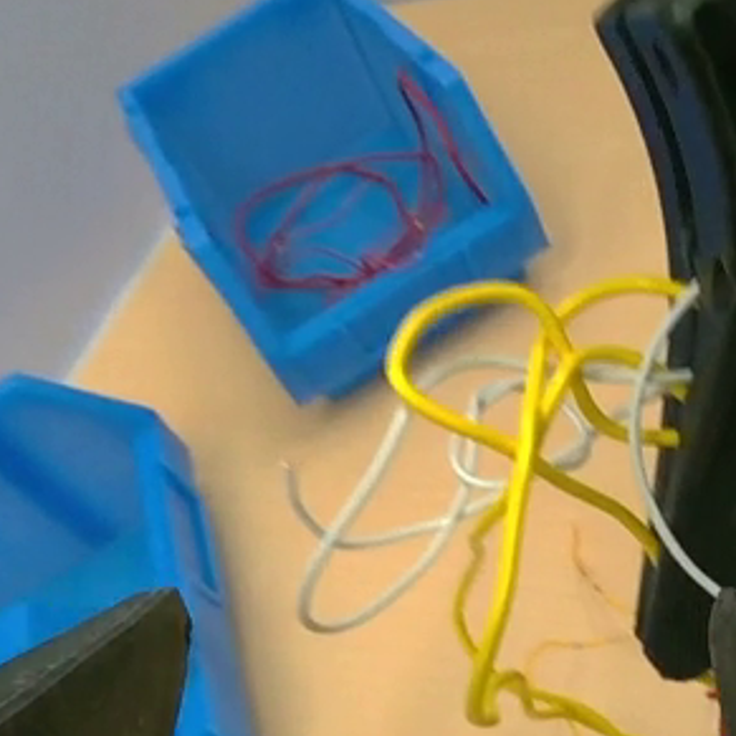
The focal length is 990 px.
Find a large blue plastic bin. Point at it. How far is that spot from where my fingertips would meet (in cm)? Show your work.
Where the fingertips would meet: pixel (446, 607), depth ≈ 14.9 cm
Large blue plastic bin: pixel (284, 92), depth ≈ 61.7 cm
Forward = object depth - fingertip depth = 61.7 - 14.9 = 46.8 cm
Right of the fingertips ≈ -12.0 cm
Down from the fingertips ≈ -27.1 cm
Straight-line distance = √(forward² + right² + down²) = √(46.8² + (-12.0)² + (-27.1)²) = 55.4 cm
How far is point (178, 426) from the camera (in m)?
0.567
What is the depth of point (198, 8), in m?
0.709
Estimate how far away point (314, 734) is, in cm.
41.6
